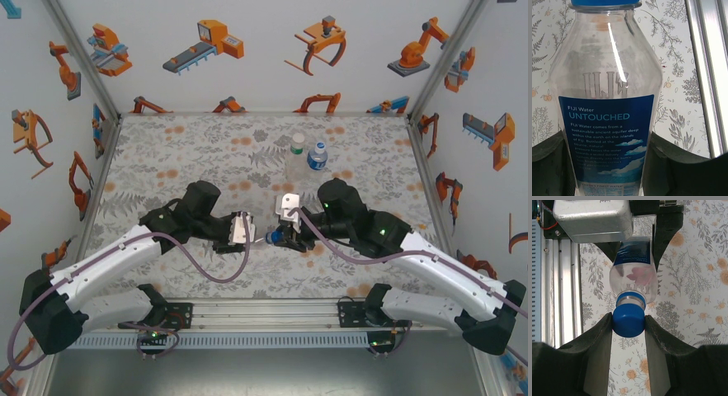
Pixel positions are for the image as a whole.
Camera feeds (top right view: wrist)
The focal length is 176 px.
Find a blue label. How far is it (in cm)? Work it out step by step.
Pixel: (607, 139)
Endpoints: (567, 140), (647, 139)
Span in pixels = √((647 - 567)² + (140 - 139)²) = 80 px
Actual span ≈ 3.9 cm
Distance = focal length × actual span / span in pixels = 176 × 3.9 / 80 = 8.6 cm
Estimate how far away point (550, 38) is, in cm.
33.1
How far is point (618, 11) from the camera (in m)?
0.07
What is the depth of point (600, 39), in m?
0.07
